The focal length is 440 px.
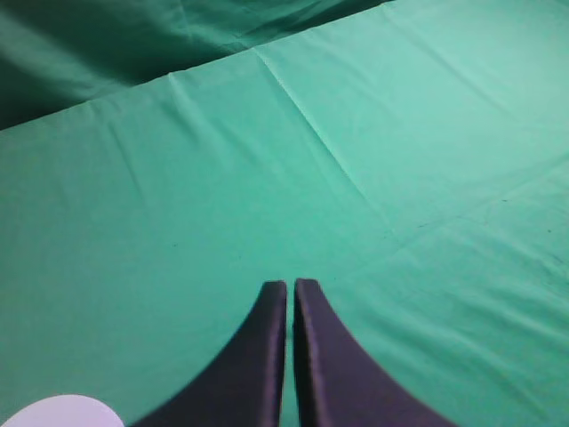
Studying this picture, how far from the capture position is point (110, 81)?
61.6 centimetres

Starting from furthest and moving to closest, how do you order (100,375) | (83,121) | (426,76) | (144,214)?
1. (426,76)
2. (83,121)
3. (144,214)
4. (100,375)

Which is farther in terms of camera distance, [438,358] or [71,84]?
[71,84]

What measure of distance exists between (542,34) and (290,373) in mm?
745

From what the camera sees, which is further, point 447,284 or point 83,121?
point 83,121

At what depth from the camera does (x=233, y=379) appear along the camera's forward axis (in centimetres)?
7.2

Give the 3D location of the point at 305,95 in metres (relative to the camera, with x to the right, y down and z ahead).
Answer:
(0.029, -0.140, 0.595)

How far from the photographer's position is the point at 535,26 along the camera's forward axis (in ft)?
2.24

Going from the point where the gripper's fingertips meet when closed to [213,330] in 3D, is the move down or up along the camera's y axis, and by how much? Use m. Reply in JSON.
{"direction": "down", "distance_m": 0.093}

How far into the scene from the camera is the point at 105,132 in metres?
0.56

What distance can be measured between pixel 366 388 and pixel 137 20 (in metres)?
0.60

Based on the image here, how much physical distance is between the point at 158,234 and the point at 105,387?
0.509 feet

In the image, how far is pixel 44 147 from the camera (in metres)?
0.54

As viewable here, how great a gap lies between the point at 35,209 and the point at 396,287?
40.1 cm

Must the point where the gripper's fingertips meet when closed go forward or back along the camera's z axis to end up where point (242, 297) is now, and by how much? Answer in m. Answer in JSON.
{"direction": "forward", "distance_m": 0.312}

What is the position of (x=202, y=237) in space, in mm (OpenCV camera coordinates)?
(-89, 41, 471)

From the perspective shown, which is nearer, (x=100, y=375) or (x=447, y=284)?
(x=100, y=375)

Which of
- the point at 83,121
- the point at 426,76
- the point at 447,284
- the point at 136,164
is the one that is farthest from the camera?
the point at 426,76

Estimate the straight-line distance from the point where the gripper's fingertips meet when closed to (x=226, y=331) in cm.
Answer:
31.3

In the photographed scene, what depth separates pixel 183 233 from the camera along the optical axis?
47.4 centimetres

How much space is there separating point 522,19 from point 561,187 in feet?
1.09

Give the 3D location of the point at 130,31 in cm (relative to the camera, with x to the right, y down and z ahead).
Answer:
(-20.3, -22.0, 58.0)

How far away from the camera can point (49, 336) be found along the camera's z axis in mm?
412

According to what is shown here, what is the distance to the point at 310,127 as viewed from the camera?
0.56 metres

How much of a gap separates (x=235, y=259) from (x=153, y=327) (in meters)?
0.10

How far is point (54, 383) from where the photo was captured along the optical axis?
15.30 inches

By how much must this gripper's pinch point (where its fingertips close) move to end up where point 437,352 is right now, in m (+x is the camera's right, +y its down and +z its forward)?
(0.138, 0.109, 0.281)
